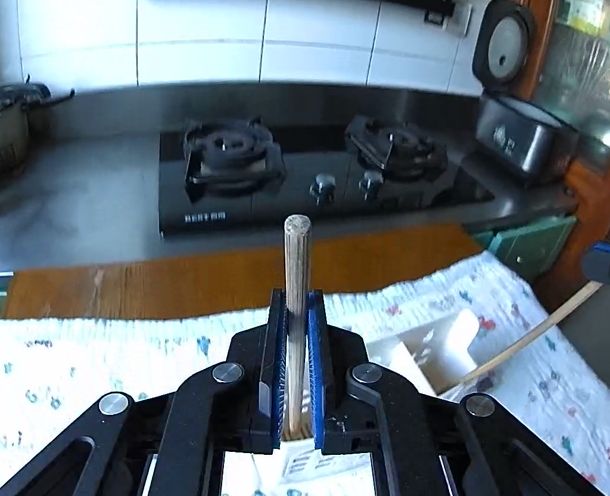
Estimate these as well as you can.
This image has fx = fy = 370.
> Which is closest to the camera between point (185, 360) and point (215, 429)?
Point (215, 429)
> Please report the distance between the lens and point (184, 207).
63.2 cm
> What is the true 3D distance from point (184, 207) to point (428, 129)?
85.0 cm
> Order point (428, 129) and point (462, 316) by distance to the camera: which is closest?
Point (462, 316)
